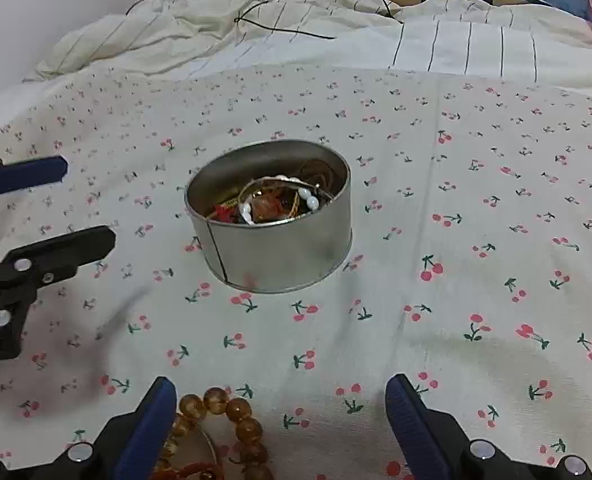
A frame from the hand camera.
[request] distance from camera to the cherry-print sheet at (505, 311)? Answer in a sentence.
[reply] The cherry-print sheet at (505, 311) sits about 14.7 centimetres away.
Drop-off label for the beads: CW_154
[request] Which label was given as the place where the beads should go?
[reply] The beads should go to the place labelled CW_154.
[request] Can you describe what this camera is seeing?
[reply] A round silver metal container holding beaded items sits on a white cloth printed with small red cherries and green leaves. Dark gripper parts show at the left and bottom edges, with a string of brown beads near the bottom. A pale striped fabric lies across the back.
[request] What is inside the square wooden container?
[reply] The container is actually round and metal, and it holds what looks like a jumble of beads and bands.
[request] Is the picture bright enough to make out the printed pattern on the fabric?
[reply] Yes, the scene is lit well enough that the small printed pattern is easy to see.
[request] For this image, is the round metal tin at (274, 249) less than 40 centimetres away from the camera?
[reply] yes
